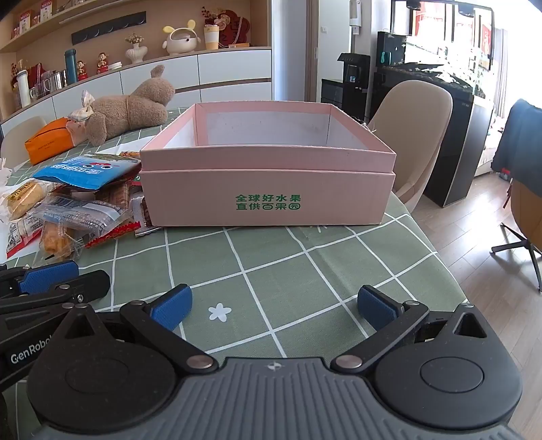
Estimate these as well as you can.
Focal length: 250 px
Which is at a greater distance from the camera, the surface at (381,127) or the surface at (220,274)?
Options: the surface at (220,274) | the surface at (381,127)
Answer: the surface at (381,127)
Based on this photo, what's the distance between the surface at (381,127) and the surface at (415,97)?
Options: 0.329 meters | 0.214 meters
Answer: 0.214 meters
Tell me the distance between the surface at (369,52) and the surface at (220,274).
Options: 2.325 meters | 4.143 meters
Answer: 2.325 meters
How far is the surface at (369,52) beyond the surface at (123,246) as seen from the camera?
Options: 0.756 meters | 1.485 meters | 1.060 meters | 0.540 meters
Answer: 1.485 meters
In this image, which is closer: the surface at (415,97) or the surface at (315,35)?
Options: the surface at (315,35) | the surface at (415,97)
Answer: the surface at (415,97)
